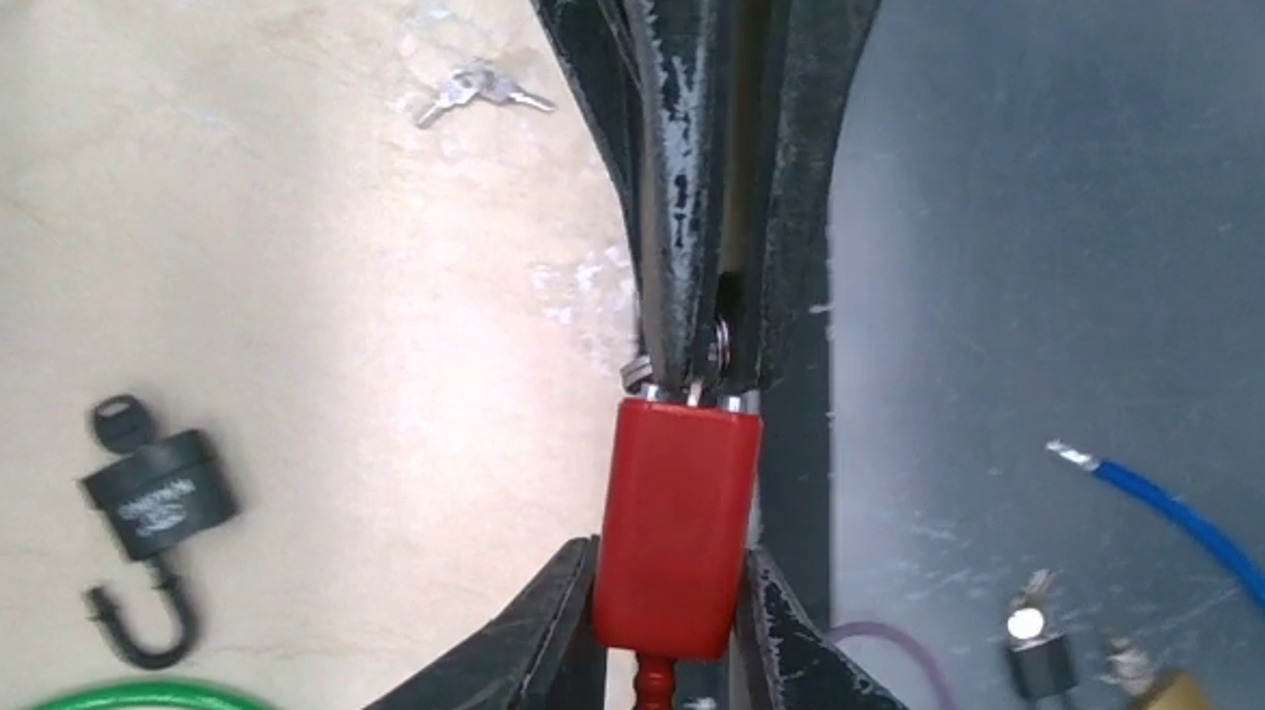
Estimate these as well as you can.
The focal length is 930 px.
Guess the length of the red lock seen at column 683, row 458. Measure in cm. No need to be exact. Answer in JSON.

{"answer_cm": 3}

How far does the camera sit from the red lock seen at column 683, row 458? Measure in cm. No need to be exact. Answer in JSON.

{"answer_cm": 11}

